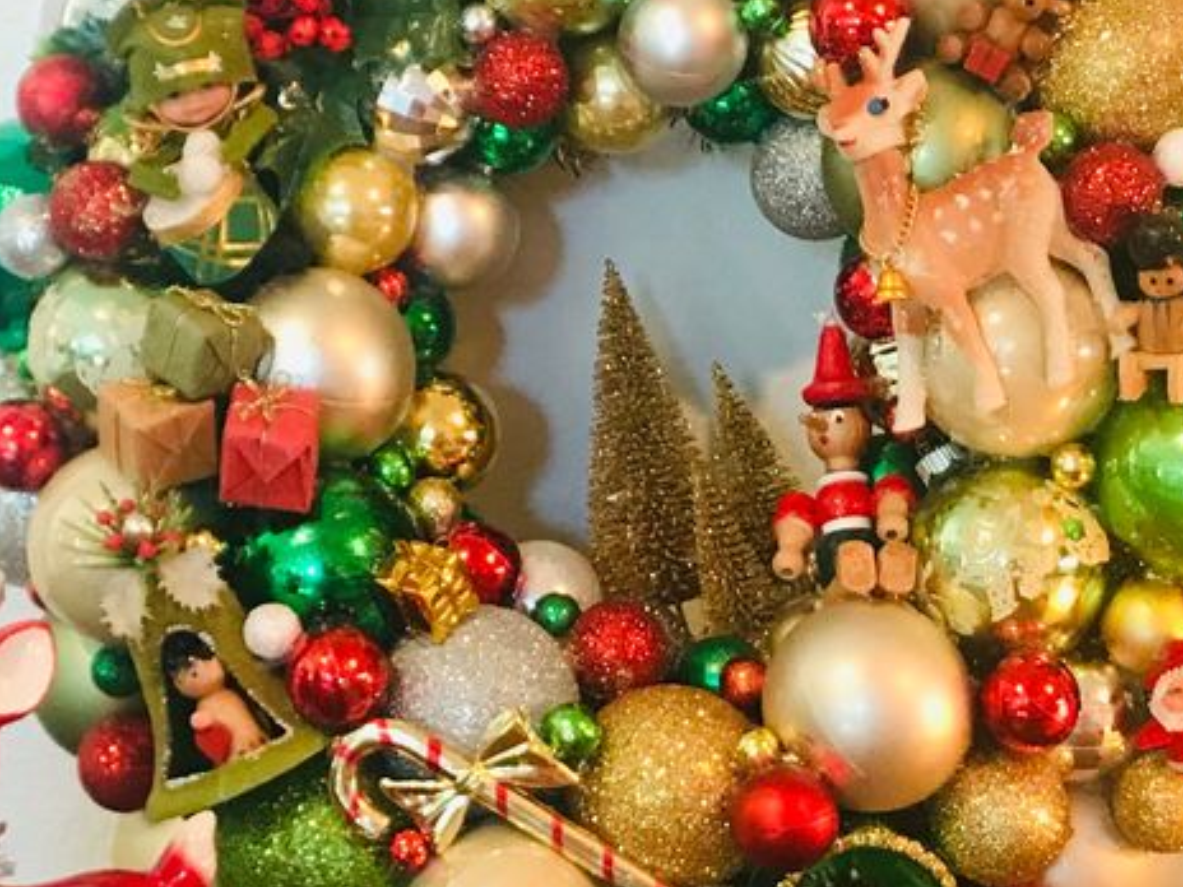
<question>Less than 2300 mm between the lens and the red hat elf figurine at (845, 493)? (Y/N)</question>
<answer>Y</answer>
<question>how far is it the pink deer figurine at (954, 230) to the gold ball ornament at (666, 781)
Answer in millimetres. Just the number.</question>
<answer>182</answer>
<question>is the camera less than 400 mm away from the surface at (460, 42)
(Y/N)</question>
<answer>N</answer>
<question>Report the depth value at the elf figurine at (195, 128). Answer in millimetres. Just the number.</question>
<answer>927</answer>
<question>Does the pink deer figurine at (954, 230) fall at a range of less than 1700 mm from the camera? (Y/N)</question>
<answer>Y</answer>
